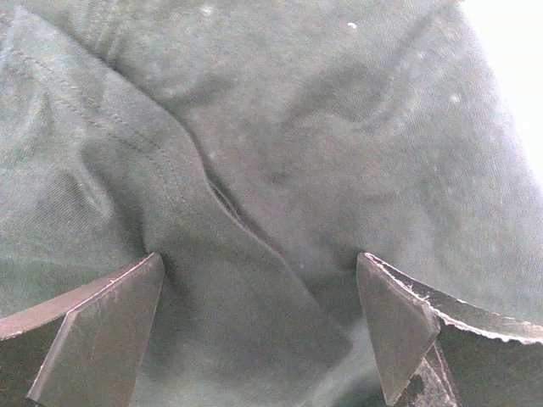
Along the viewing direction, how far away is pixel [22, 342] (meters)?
The camera is 0.065 meters from pixel [22, 342].
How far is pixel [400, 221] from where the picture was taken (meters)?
Roughly 0.145 meters.
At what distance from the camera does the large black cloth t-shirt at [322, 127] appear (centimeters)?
Depth: 13.7 centimeters.
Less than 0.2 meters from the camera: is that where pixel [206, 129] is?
yep
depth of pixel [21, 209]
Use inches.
I'd estimate 5.0 inches.
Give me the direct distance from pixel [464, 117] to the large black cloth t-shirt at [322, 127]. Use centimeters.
Roughly 6.0 centimeters.
